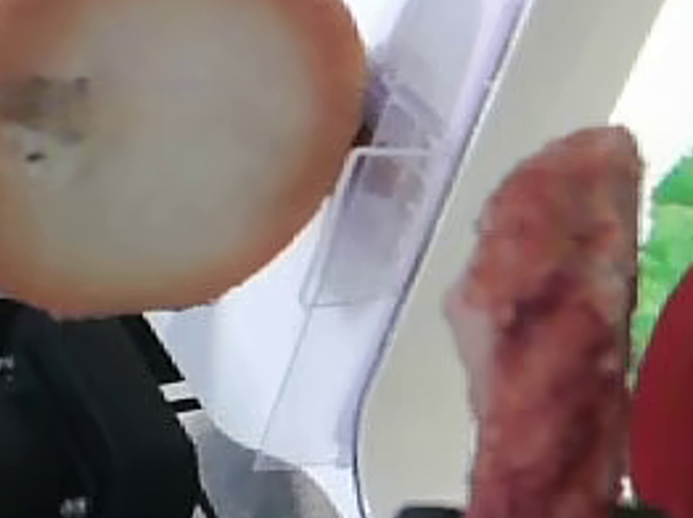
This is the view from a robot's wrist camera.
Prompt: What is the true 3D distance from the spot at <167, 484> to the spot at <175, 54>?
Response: approx. 19.5 cm

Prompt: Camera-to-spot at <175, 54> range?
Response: approx. 27.1 cm

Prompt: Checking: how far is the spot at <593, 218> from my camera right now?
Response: approx. 11.7 cm

